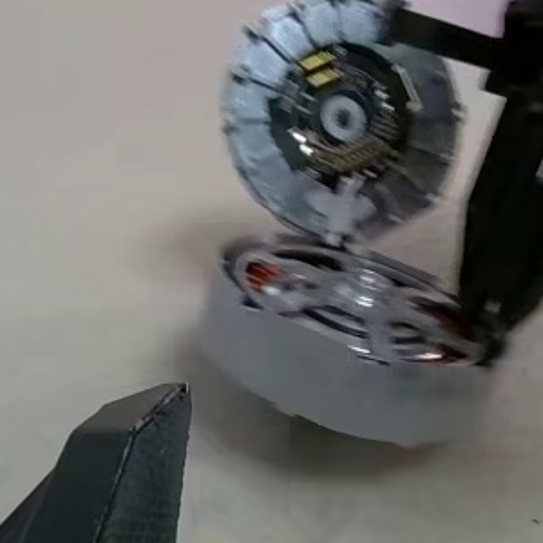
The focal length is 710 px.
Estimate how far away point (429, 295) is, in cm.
22.4
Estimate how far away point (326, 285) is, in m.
0.214
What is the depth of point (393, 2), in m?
0.201
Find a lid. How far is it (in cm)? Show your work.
Location: (339, 120)
Opposite edges: (297, 1), (385, 229)
Size in pixels = √((385 - 297)² + (229 - 1)²) = 244 px
Real size ≈ 7.7 cm
Depth = focal length · real size / size in pixels = 710 · 7.7 / 244 = 22.4 cm
